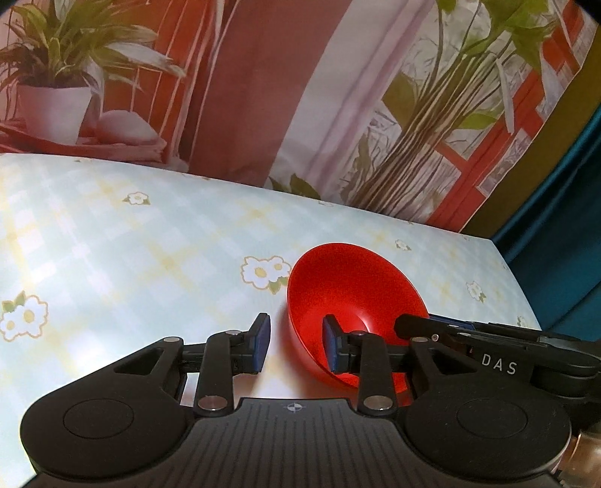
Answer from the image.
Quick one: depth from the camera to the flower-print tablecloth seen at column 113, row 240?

about 7.6 inches

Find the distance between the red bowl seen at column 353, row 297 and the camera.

about 8.6 inches

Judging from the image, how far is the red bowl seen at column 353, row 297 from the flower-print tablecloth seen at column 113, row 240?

about 7.9 inches

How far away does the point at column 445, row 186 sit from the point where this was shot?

about 16.0 inches

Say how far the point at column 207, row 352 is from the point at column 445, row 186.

about 17.6 inches

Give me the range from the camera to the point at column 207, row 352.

about 3.4 inches

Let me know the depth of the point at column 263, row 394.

about 6.5 inches

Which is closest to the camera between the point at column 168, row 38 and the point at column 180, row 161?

the point at column 168, row 38

